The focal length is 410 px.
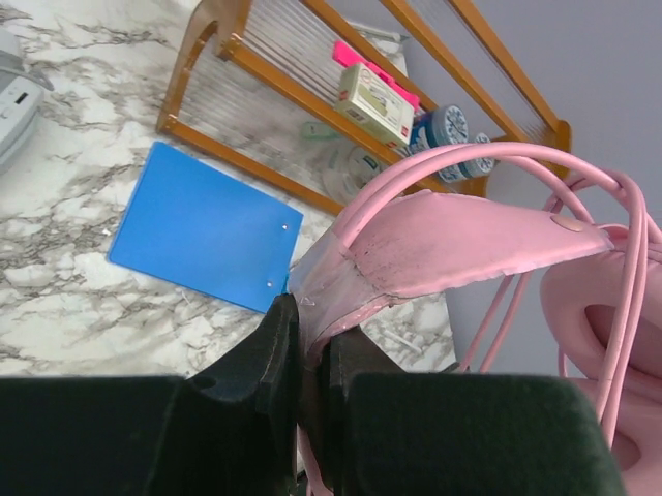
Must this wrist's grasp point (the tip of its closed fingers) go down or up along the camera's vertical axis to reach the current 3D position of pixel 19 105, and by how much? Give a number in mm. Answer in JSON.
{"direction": "up", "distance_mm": 141}

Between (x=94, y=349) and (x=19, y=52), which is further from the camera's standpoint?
(x=94, y=349)

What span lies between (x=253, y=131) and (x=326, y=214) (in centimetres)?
17.8

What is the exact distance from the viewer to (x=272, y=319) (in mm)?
112

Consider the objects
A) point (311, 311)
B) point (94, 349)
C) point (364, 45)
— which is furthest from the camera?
point (364, 45)

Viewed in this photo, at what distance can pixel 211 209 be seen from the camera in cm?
53.4

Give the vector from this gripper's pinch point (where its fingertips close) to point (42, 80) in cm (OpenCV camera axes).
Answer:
(-25.3, -17.3, 20.8)

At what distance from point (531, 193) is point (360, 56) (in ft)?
1.434

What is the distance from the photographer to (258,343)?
94 mm

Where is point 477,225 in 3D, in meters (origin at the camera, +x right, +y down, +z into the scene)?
(0.042, -0.008, 0.120)

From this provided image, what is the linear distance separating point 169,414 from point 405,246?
0.305ft

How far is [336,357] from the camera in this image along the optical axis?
8.7cm

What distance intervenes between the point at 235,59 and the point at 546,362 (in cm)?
76.6

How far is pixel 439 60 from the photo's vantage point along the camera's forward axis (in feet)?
1.361

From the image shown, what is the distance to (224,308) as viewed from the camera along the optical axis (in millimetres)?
547

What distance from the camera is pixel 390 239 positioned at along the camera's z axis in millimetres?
121

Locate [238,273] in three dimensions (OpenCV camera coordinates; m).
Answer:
(-0.130, 0.027, 0.548)

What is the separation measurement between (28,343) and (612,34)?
2.924ft

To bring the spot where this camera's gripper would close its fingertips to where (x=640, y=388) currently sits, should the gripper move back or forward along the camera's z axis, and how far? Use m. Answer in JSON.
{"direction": "forward", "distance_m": 0.041}

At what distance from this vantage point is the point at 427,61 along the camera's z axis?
873mm

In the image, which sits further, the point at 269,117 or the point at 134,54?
the point at 269,117

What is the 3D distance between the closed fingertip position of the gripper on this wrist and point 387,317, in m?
0.639

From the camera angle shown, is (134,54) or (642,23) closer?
(134,54)

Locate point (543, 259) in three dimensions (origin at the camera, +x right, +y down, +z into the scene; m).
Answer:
(0.059, 0.002, 0.114)

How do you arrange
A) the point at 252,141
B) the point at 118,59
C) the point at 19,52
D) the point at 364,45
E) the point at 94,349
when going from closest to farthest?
the point at 19,52 < the point at 94,349 < the point at 118,59 < the point at 364,45 < the point at 252,141

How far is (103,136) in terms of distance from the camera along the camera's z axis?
0.460 m

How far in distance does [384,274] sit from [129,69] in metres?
0.508
